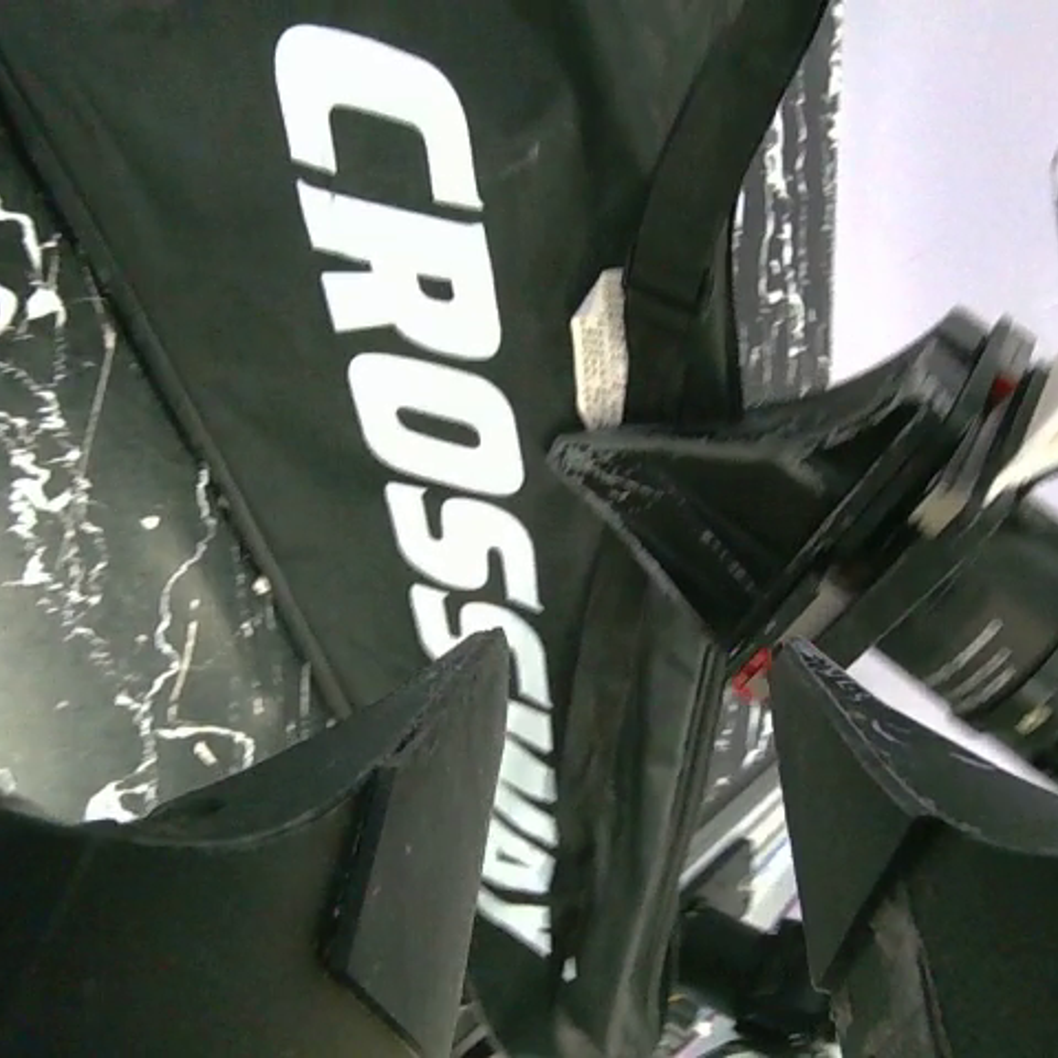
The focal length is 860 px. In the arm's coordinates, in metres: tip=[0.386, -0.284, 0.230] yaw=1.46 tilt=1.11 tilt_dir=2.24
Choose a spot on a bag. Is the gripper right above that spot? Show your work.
Bag: pixel (347, 210)
Where the gripper would land: (82, 521)
Gap right in the image: about 0.035 m
Gap up in the image: about 0.090 m
Image right, in the arm's axes = (cos(yaw), sin(yaw)) = (cos(1.46), sin(1.46)) = (0.111, 0.994)
Image up, in the arm's axes = (-sin(yaw), cos(yaw)) = (-0.994, 0.111)
Move = gap right * image right + gap up * image up = 0.035 * (0.111, 0.994) + 0.090 * (-0.994, 0.111) = (-0.086, 0.045) m
New position = tip + move = (0.386, -0.284) + (-0.086, 0.045) = (0.300, -0.239) m
Length of the move = sqrt((-0.086)^2 + 0.045^2) = 0.097 m
Lined up (within 0.02 m)? 0.097 >= 0.02, so no
